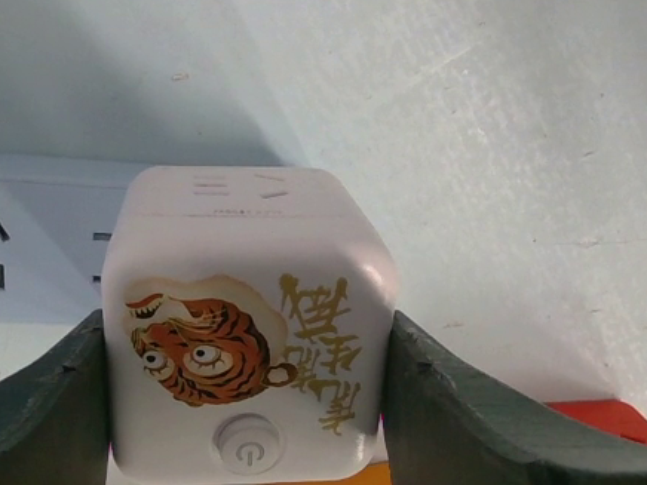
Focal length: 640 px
Camera-to-point x=155, y=426 range?
A) 239 millimetres
B) 122 millimetres
B
Where along the depth axis is point x=267, y=192, counting from the camera?
A) 875 millimetres
B) 259 millimetres
C) 141 millimetres
D) 476 millimetres
C
Is point x=177, y=111 more distant from the camera than 320 millimetres?
A) No
B) Yes
A
the depth at point x=221, y=66?
A) 117 millimetres
B) 182 millimetres
B
Please identify which of point x=233, y=288 and point x=73, y=444 is nearest the camera.
A) point x=73, y=444
B) point x=233, y=288
A
Find the distance between point x=362, y=106 and the camera.
A) 116 millimetres
B) 196 millimetres
C) 69 millimetres
B
